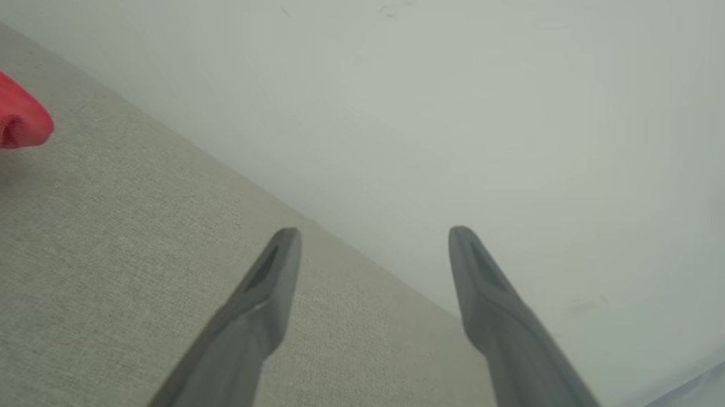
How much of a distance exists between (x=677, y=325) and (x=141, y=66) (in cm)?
125.6

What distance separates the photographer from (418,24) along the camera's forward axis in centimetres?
53.7

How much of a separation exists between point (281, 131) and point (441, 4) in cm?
30.0

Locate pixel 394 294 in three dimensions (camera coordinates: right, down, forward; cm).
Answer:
(4.0, 11.7, 47.7)

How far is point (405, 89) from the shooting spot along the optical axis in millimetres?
578

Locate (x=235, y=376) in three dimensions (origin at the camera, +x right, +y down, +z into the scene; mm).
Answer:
(-23, 32, 69)

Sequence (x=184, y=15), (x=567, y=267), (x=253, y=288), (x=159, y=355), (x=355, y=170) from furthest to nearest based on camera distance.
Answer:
(x=567, y=267), (x=355, y=170), (x=184, y=15), (x=159, y=355), (x=253, y=288)

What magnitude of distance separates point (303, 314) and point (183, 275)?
0.104m

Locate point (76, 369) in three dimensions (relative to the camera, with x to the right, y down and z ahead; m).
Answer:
(-0.145, 0.084, 0.191)

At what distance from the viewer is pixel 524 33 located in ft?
1.798

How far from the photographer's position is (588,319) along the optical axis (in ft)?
2.735

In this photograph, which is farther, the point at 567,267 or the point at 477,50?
the point at 567,267

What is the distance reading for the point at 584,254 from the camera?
29.32 inches

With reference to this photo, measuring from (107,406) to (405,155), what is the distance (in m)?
0.514

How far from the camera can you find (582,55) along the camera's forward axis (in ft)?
1.858

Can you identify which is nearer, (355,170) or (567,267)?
(355,170)

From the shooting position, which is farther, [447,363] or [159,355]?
[447,363]

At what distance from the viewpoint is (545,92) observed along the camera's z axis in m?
0.590

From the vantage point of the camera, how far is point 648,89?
59.6cm

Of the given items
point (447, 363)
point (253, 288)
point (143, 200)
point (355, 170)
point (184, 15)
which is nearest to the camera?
point (253, 288)

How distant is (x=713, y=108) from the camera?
2.018 feet

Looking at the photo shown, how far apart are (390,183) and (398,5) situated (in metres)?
0.271

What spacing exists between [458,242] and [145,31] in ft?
1.935
